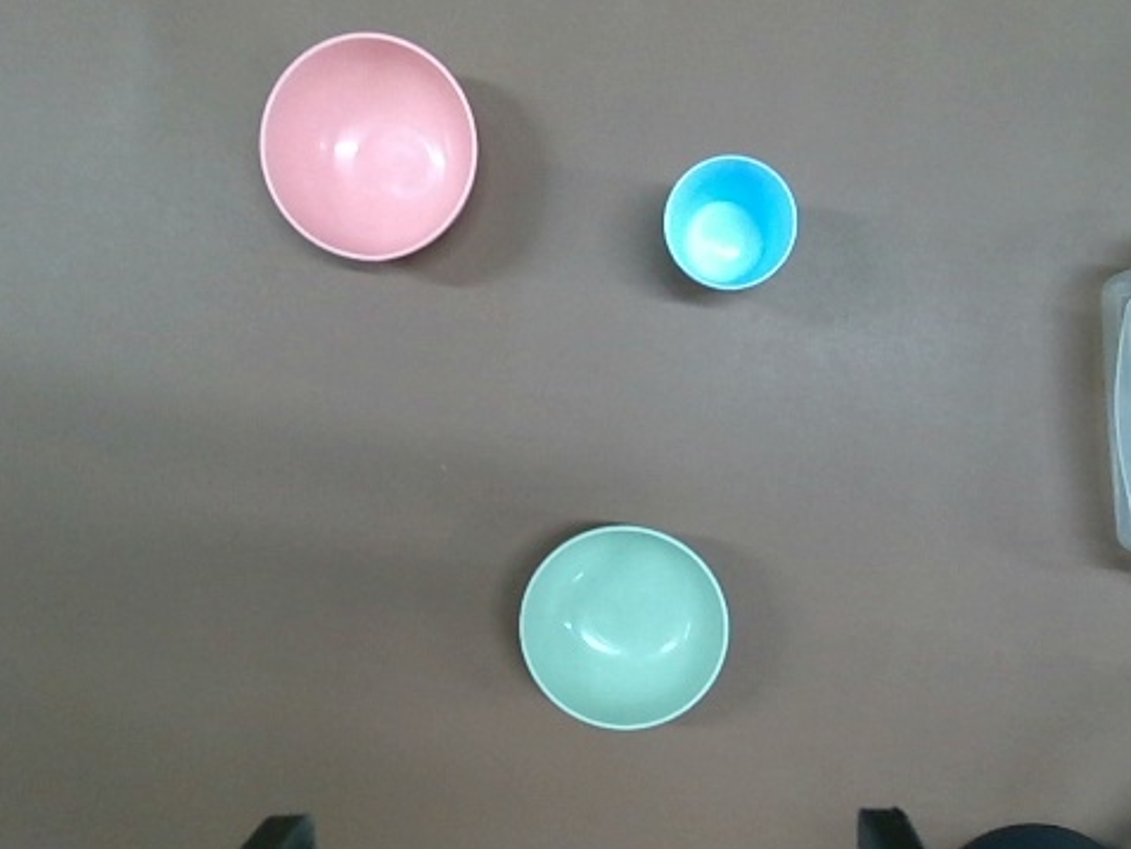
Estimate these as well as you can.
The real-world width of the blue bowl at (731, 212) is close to 3.1 inches.
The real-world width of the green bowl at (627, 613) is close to 5.4 inches.
